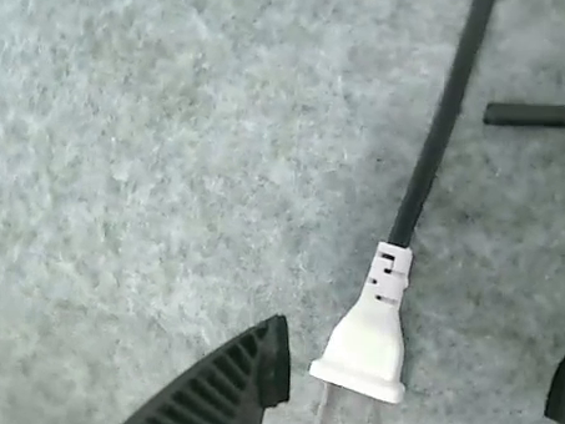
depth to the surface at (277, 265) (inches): 6.3
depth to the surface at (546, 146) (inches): 5.2
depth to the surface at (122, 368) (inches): 7.1
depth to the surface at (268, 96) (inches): 6.5
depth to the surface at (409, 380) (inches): 5.6
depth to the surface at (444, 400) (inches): 5.4
